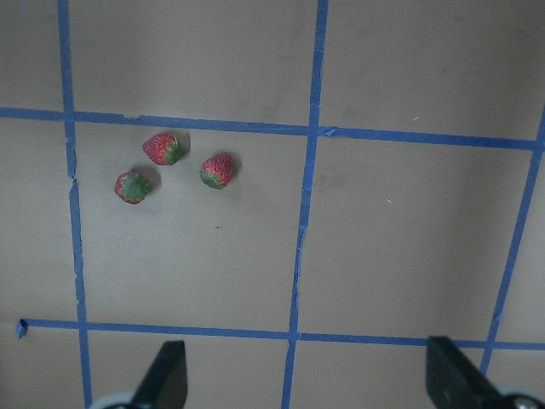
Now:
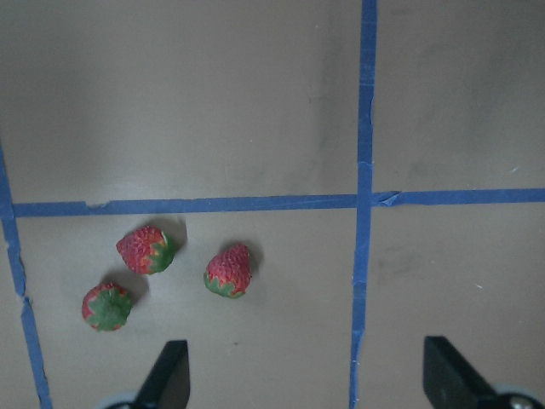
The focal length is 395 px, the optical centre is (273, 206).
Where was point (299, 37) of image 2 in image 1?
[276, 14]
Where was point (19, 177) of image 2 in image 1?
[80, 92]
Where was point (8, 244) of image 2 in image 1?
[67, 140]
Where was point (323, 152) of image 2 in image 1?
[287, 94]
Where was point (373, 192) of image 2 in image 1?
[319, 125]
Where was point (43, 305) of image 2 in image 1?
[86, 186]
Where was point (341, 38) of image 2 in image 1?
[303, 18]
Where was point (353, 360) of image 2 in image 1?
[299, 248]
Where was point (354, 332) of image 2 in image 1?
[300, 227]
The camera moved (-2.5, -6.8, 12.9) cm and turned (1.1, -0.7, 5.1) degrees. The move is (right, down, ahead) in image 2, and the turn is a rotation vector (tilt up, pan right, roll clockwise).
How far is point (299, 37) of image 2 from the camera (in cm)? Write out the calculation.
Same point in image 1: (276, 14)
Lens distortion: small
With the camera's turn undone = (276, 14) rotated by (-1.1, 0.7, -5.1) degrees = (264, 24)
Disparity in x = 264 - 299 = -35 px
Pixels from centre = 264 - 273 = -9 px
Depth = (focal length * move right - pixels from centre * move ahead) / disparity = (395 * (-2.5) - (-9) * 12.9) / (-35) = (-987.5 - (-116.1)) / (-35) = -871.4 / (-35) = 24.9 cm
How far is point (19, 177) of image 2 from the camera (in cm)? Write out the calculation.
Same point in image 1: (80, 92)
Lens distortion: small
With the camera's turn undone = (80, 92) rotated by (-1.1, 0.7, -5.1) degrees = (78, 118)
Disparity in x = 78 - 19 = 59 px
Pixels from centre = 78 - 273 = -195 px
Depth = (focal length * move right - pixels from centre * move ahead) / disparity = (395 * (-2.5) - (-195) * 12.9) / 59 = (-987.5 - (-2515.5)) / 59 = 1528 / 59 = 25.9 cm
